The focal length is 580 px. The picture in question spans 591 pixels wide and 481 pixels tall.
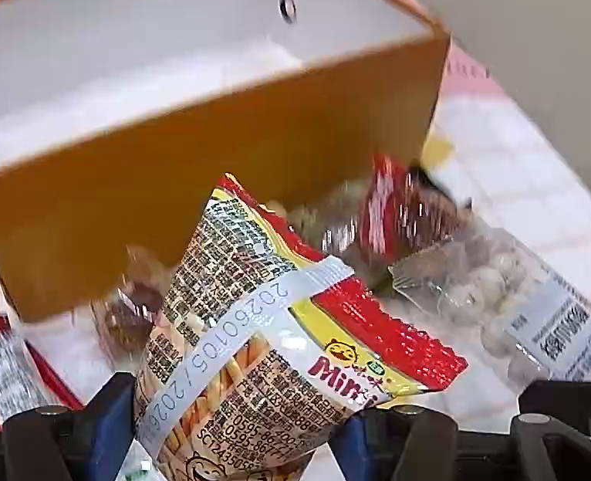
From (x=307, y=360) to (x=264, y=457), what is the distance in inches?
1.04

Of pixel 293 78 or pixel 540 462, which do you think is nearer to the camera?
pixel 540 462

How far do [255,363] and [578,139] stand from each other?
0.47m

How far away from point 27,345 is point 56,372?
0.02 m

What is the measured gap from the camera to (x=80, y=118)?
16.43 inches

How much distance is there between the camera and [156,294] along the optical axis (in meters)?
0.28

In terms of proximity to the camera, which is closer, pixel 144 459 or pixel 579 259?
pixel 144 459

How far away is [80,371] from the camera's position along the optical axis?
0.887 ft

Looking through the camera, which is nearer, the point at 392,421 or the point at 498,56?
the point at 392,421

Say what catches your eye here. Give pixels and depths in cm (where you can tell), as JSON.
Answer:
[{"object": "beige sofa", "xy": [579, 59], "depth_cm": 57.8}, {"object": "open orange box", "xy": [194, 190]}, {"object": "clear pack", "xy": [502, 298]}]

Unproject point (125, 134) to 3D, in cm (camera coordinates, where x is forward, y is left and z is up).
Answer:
(24.6, 7.5, 4.7)

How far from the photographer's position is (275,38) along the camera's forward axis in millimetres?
504

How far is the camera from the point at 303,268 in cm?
13.4

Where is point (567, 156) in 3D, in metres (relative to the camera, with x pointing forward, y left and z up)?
(0.463, -0.240, 0.073)

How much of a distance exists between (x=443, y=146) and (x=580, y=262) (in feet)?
0.45

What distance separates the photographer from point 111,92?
1.450 feet

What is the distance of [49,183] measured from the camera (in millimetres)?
239

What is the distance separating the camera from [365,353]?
4.74 inches
